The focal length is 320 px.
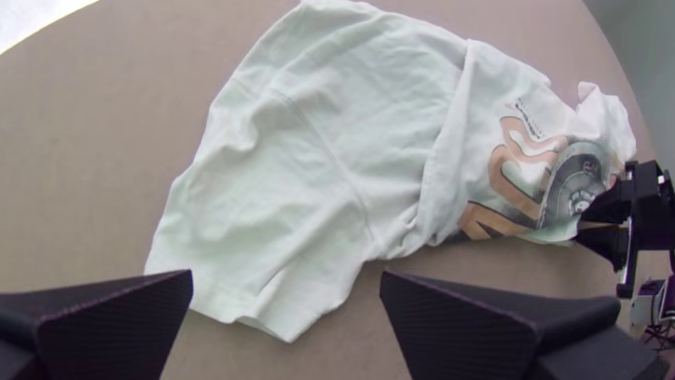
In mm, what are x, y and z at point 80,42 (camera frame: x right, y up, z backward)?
(-291, 180, -257)

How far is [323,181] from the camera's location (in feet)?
0.89

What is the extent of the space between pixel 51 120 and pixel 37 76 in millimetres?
81

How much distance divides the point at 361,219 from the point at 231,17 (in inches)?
9.85

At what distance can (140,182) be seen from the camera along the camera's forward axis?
0.24 metres

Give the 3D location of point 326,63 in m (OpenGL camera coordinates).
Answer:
(-0.007, 0.113, -0.272)

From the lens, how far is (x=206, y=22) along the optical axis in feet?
0.96

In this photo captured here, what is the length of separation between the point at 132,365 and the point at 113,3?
1.363 ft

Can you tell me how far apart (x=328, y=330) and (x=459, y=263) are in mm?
139

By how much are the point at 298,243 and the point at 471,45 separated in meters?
0.27

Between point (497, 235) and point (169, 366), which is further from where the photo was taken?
point (497, 235)

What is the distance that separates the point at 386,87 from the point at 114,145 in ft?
0.86

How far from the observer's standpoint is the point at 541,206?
281mm

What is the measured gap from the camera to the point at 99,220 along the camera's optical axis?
229 millimetres

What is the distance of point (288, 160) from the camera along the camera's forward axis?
0.27 m

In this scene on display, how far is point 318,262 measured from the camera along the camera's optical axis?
0.859 ft

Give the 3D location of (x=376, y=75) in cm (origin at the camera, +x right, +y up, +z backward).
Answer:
(3.8, 10.6, -28.5)

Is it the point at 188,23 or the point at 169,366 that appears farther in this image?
the point at 188,23

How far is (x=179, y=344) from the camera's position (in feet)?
0.74

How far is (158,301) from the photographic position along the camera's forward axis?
75mm
